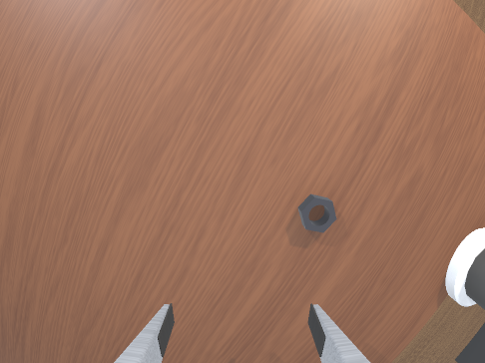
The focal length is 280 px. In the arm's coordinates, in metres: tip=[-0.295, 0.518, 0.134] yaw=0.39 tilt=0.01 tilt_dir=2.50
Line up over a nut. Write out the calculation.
Nut: at (323, 219)
Where the gripper would land: (241, 266)
Gap right in the image ≈ 0.064 m
Gap up in the image ≈ 0.044 m
Image right, in the arm's axes = (cos(yaw), sin(yaw)) = (cos(0.39), sin(0.39)) = (0.925, 0.380)
Image up, in the arm's axes = (-sin(yaw), cos(yaw)) = (-0.380, 0.925)
Move = gap right × image right + gap up × image up = 0.064 × (0.925, 0.380) + 0.044 × (-0.380, 0.925) = (0.042, 0.065) m
New position = tip + move = (-0.295, 0.518) + (0.042, 0.065) = (-0.253, 0.583) m
Distance to move = √(0.042² + 0.065²) = 0.077 m
Lined up to begin with (within 0.02 m)? 0.077 ≥ 0.02, so no
